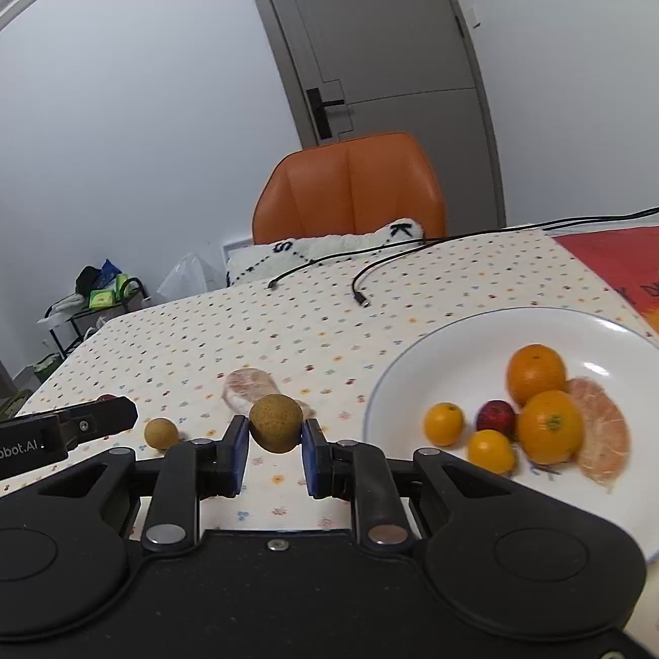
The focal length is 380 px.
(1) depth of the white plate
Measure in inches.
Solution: 9.2 inches
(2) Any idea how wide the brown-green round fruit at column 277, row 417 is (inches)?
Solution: 0.7 inches
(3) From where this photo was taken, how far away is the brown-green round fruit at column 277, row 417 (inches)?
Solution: 5.1 inches
